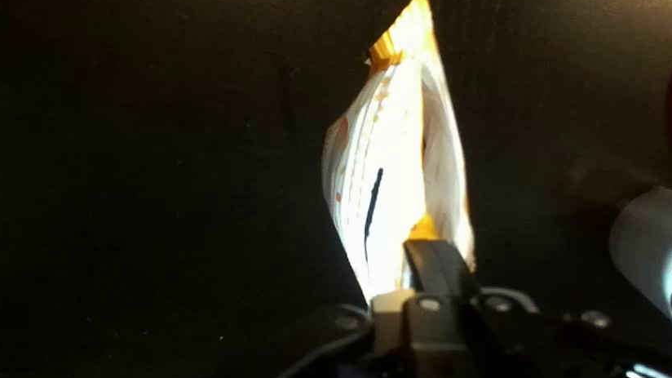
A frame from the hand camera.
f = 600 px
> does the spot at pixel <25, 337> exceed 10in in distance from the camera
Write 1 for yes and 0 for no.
1
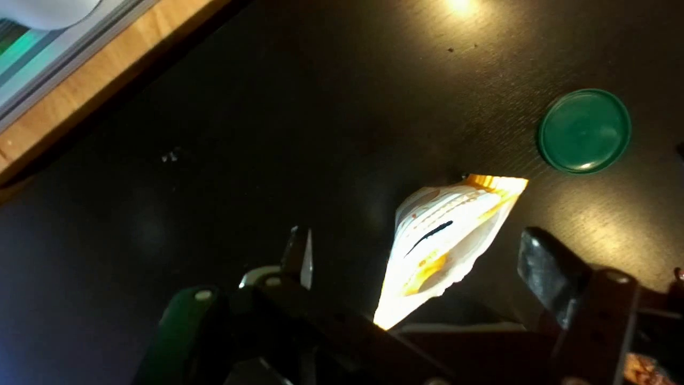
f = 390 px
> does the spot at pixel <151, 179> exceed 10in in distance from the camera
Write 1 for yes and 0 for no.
1
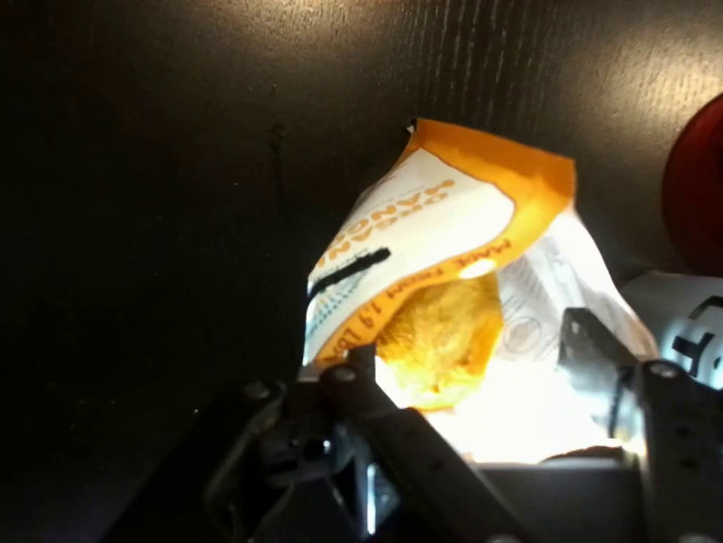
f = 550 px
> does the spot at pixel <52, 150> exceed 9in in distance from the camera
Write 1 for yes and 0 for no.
1
